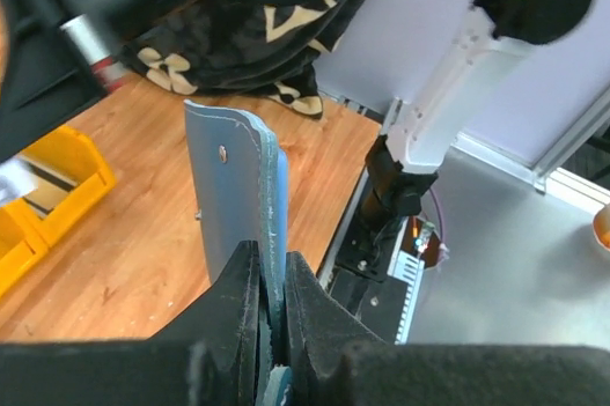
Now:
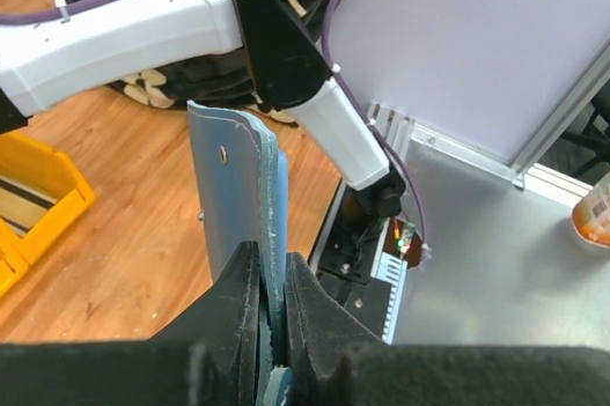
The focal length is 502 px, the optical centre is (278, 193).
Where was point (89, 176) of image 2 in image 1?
[110, 160]
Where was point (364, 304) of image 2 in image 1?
[379, 302]
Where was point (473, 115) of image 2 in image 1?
[498, 115]
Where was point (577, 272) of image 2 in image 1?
[595, 280]
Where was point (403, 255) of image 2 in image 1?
[420, 254]
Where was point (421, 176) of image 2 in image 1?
[442, 175]
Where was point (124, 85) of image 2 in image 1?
[147, 69]
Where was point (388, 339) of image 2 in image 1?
[402, 338]
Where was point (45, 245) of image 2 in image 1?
[65, 228]
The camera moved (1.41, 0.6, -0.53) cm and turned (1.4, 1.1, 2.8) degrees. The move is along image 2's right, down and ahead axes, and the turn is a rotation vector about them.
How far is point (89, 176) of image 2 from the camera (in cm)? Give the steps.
Same point in image 1: (110, 160)
Lens distortion: small
Without the rotation = (110, 160) rotated by (-1.4, -1.1, -2.8) degrees = (98, 181)
Parallax in x = 98 − 89 = 9 px, too small to triangulate
Estimated depth ≈ 68.1 cm
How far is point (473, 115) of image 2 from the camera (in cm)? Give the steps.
Same point in image 1: (498, 115)
Lens distortion: small
Without the rotation = (498, 115) rotated by (-1.4, -1.1, -2.8) degrees = (482, 118)
Parallax in x = 482 − 473 = 9 px, too small to triangulate
Estimated depth ≈ 90.0 cm
